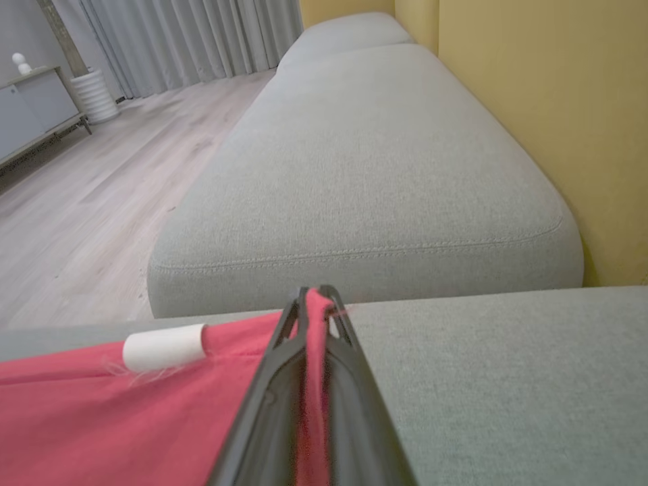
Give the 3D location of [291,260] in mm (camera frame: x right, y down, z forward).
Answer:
(-38, 21, 394)

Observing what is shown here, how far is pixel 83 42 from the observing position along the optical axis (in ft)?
9.50

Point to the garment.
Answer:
(81, 418)

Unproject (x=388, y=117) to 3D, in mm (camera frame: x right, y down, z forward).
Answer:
(113, -220, 609)

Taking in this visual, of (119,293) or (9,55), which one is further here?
(9,55)

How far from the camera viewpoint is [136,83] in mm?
3298

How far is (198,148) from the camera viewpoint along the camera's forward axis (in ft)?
5.92

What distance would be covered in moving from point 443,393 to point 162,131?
2.44 m

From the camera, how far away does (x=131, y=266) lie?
40.68 inches

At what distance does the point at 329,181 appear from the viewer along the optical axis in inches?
18.21

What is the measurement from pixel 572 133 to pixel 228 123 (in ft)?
6.38

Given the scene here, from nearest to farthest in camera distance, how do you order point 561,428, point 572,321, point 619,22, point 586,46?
point 561,428, point 572,321, point 619,22, point 586,46

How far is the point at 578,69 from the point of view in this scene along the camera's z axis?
1.360ft

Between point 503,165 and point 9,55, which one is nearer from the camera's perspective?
point 503,165

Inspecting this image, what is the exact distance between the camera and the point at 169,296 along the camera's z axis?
42.2cm

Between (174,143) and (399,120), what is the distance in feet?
5.70

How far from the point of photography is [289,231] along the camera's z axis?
0.41m

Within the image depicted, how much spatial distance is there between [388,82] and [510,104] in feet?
0.94

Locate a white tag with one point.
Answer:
(165, 346)
